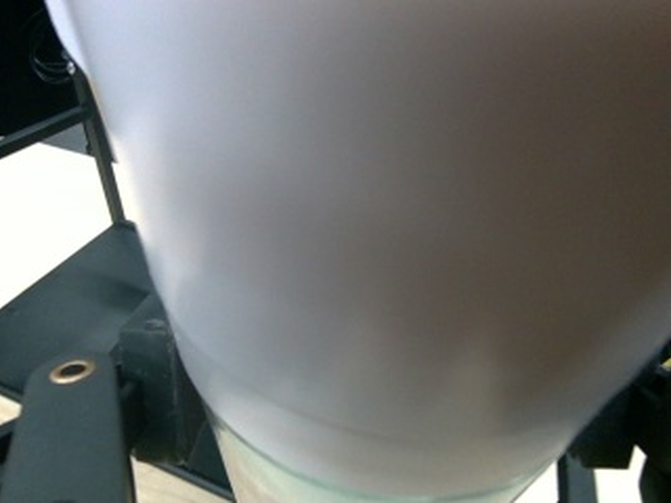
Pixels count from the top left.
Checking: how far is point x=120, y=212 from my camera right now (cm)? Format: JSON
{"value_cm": 40.5}
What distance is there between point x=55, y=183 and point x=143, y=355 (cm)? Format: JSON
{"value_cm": 52.8}
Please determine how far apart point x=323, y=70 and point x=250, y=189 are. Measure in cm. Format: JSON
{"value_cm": 1.3}
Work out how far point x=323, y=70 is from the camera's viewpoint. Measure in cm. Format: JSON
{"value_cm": 3.3}
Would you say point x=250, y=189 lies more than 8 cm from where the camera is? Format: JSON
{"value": false}
